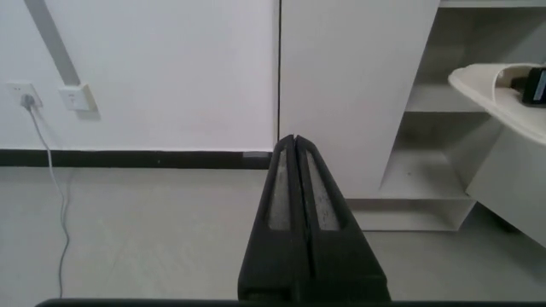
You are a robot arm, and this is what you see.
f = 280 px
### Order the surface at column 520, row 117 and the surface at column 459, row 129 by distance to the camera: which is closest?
The surface at column 520, row 117

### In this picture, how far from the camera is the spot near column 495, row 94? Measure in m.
Approximately 0.362 m

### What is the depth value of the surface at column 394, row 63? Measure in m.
Approximately 0.452 m

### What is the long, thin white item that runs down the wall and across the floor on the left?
A power cable

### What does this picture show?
It shows a dark gripper pointing into a room with a pale floor, a white wall with a plugged-in cable, and a white cabinet with open shelves on the right.

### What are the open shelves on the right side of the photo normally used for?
They are normally used for storing or displaying things.

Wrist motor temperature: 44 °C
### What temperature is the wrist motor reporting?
The wrist motor is reporting 44 °C.

